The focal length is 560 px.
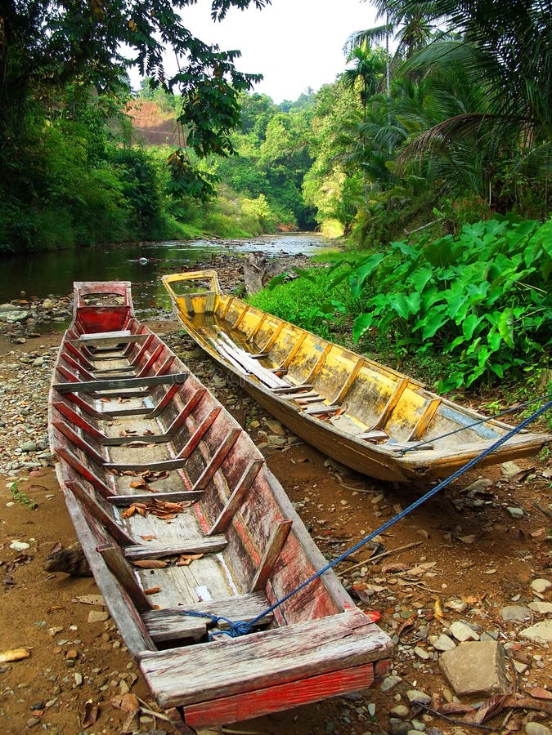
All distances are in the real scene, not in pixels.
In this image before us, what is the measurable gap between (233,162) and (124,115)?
130ft

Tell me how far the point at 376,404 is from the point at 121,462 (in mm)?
2449

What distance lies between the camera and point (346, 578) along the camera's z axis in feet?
12.5

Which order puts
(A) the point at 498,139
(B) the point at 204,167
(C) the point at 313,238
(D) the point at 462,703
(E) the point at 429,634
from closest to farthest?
(D) the point at 462,703
(E) the point at 429,634
(A) the point at 498,139
(C) the point at 313,238
(B) the point at 204,167

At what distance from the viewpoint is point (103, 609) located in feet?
11.4

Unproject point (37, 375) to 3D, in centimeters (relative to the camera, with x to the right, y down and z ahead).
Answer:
(-367, 12, 852)

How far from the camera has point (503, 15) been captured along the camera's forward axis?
7410 millimetres

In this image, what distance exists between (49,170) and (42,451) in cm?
2039

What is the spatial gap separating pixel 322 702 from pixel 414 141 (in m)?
9.28

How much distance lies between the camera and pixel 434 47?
12.4 m

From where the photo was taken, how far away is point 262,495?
3.54m

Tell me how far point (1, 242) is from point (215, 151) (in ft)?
52.6

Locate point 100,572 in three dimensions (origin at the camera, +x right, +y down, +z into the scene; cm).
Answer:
(-81, 95, 257)

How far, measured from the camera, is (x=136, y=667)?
9.77ft

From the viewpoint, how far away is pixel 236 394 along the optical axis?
7711mm

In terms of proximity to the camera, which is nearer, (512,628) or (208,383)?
(512,628)

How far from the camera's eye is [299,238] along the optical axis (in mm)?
45031

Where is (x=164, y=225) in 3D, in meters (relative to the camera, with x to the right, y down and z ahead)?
(-7.34, -9.37, 36.66)

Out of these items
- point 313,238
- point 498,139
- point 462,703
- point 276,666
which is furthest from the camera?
point 313,238

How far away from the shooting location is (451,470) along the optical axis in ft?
11.8

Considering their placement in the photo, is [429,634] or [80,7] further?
[80,7]

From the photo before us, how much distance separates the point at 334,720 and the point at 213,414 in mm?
2566

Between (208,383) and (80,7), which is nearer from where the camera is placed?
(208,383)
